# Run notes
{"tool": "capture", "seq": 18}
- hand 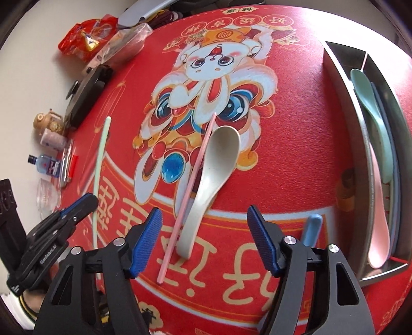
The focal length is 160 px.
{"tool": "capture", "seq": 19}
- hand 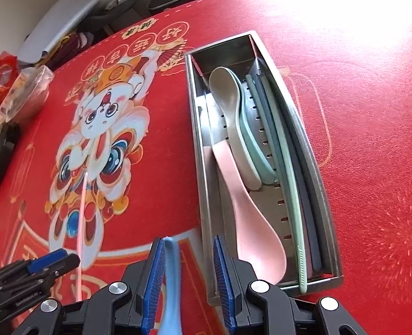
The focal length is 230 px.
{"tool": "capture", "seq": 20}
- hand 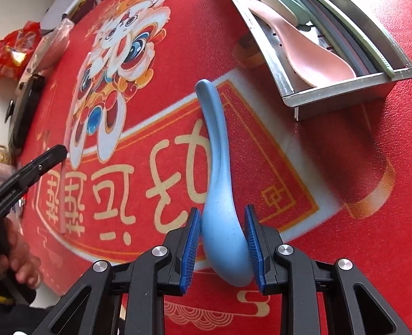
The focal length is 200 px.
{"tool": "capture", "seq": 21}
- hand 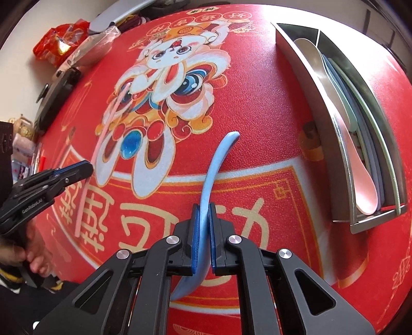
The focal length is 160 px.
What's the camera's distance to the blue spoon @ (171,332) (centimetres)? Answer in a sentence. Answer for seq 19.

Relative to the camera, the blue spoon @ (171,332) sits at a depth of 16.1 centimetres.

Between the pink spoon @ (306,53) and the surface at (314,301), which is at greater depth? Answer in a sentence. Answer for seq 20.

Comparing how far the pink spoon @ (306,53) and the surface at (314,301) are from the camera, the farther is the pink spoon @ (306,53).

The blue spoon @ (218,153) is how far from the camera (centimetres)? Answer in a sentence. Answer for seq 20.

Measured from the camera, the blue spoon @ (218,153) is 13.4 centimetres away.

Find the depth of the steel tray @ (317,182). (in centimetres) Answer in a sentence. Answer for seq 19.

The steel tray @ (317,182) has a depth from the camera of 15.3 centimetres.

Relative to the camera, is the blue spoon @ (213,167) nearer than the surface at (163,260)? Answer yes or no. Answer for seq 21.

No.

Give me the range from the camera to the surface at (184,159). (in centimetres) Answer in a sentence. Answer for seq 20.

The surface at (184,159) has a depth from the camera of 15.3 centimetres.

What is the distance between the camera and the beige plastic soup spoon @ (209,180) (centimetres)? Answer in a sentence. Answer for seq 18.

From the look of it, the beige plastic soup spoon @ (209,180) is 15.8 centimetres from the camera.

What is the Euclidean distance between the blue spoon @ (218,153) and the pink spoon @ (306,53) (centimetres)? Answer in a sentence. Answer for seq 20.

The distance separating the blue spoon @ (218,153) and the pink spoon @ (306,53) is roughly 9.9 centimetres.

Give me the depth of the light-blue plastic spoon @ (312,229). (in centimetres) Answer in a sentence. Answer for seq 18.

Along the camera's viewing axis, the light-blue plastic spoon @ (312,229) is 10.7 centimetres out.

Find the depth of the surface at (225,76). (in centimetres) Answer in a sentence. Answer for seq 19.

Looking through the camera, the surface at (225,76) is about 24.4 centimetres away.

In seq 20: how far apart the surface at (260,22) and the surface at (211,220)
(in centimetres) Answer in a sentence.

The estimated distance from the surface at (211,220) to the surface at (260,22) is 17.7 centimetres.

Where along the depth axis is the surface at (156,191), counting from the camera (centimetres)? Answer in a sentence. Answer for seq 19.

The surface at (156,191) sits 24.7 centimetres from the camera.

